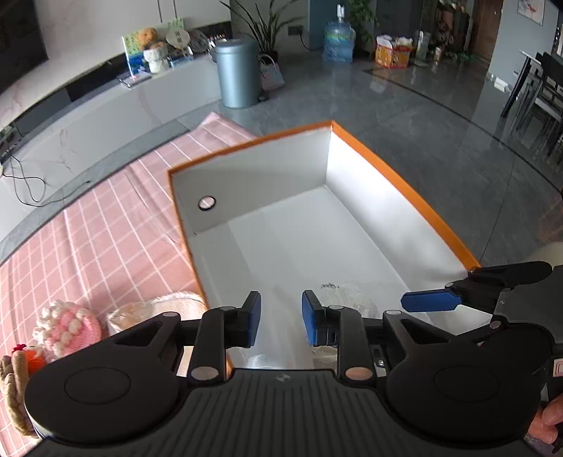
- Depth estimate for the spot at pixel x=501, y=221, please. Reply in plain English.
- The camera depth at the spot at pixel x=501, y=221 is 922mm.
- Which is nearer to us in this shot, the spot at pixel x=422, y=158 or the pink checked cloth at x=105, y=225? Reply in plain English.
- Of the spot at pixel x=422, y=158 and the pink checked cloth at x=105, y=225, the shallower in depth is the pink checked cloth at x=105, y=225.
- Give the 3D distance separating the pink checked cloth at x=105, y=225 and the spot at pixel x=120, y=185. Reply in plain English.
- The real-world distance between the pink checked cloth at x=105, y=225 and the spot at pixel x=120, y=185 is approximately 91mm.
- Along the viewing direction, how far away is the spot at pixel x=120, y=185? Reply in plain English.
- The camera is separated from the spot at pixel x=120, y=185 by 404mm.
